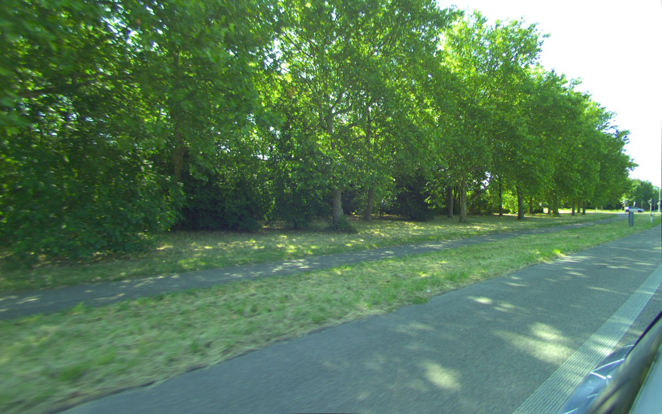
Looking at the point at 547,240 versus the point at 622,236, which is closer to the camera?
the point at 547,240

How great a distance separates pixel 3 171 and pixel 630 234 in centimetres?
2573

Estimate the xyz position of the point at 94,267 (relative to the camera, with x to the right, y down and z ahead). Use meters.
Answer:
(-6.09, 1.64, 8.99)

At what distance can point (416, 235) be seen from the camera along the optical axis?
17.9 meters

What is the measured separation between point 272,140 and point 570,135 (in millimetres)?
20450

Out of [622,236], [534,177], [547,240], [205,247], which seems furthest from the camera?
[534,177]

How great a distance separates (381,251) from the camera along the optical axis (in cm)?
1275

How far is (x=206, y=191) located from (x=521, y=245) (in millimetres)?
14185

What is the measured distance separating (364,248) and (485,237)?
8132mm

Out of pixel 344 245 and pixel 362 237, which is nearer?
pixel 344 245

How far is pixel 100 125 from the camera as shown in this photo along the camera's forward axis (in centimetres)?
933

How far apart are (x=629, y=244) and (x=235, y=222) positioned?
58.1 feet

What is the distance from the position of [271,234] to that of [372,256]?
25.8 feet

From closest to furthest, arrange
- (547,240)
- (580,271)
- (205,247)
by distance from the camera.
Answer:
1. (580,271)
2. (205,247)
3. (547,240)

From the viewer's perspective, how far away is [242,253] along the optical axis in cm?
1139

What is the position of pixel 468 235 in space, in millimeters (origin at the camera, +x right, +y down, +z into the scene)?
(7886, 1748, 18971)

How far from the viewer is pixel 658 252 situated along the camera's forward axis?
11.0m

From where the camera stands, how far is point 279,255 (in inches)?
437

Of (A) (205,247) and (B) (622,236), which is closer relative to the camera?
(A) (205,247)

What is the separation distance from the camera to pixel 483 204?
53.7 metres

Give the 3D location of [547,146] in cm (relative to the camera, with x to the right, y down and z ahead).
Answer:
(1500, -369, 2329)

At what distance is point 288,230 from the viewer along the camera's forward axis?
19.8 meters

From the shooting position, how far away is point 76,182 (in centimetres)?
979
